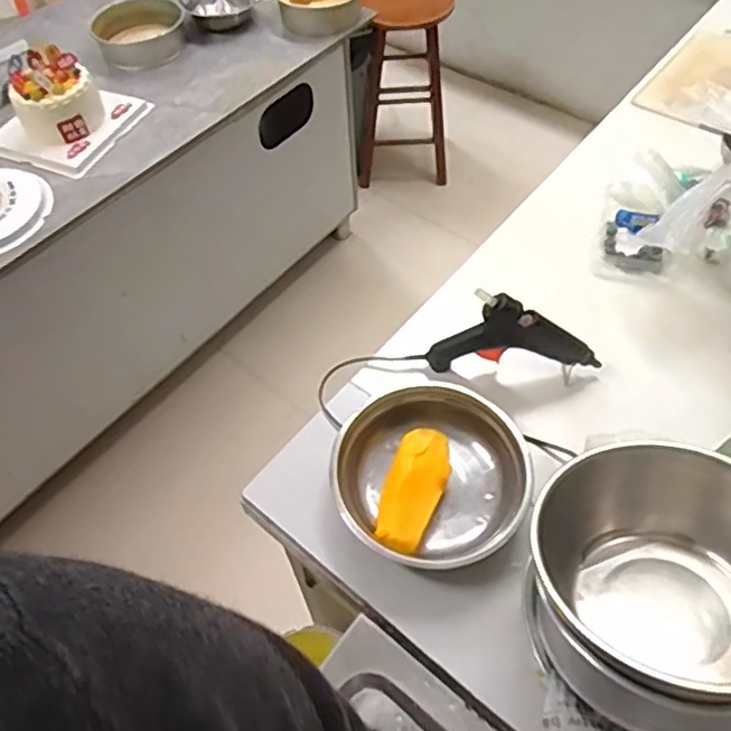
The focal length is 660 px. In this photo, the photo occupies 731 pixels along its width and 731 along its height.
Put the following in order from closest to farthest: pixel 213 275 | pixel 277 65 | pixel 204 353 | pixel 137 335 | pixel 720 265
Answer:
pixel 720 265
pixel 277 65
pixel 137 335
pixel 213 275
pixel 204 353

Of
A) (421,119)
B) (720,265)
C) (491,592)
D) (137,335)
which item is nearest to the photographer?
(491,592)

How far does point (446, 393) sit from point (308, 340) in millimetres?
1173

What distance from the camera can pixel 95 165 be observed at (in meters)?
1.26

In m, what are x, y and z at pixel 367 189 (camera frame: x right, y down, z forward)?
(0.008, -0.627, 2.322)

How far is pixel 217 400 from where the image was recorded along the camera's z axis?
1.95 m

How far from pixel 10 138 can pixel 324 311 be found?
96.4 cm

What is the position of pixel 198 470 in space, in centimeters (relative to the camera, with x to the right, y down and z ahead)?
(-48.5, 30.1, 194.3)

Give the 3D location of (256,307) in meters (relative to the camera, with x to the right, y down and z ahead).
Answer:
(-0.323, -0.176, 1.957)

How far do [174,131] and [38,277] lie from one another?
39.8cm

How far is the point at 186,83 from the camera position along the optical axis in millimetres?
1532

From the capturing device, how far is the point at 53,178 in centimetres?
125.3

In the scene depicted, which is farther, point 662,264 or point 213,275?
point 213,275

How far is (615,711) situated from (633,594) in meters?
0.11

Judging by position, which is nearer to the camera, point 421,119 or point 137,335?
point 137,335

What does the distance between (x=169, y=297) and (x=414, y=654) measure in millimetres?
1104

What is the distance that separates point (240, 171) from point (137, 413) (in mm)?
756

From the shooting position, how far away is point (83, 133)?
127.4 centimetres

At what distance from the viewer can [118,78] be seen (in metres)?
1.47

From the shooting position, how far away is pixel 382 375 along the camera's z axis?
90.8 cm

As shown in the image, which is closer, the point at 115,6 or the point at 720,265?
the point at 720,265

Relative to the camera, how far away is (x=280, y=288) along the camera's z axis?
203.1cm

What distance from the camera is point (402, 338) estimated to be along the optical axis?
966 millimetres
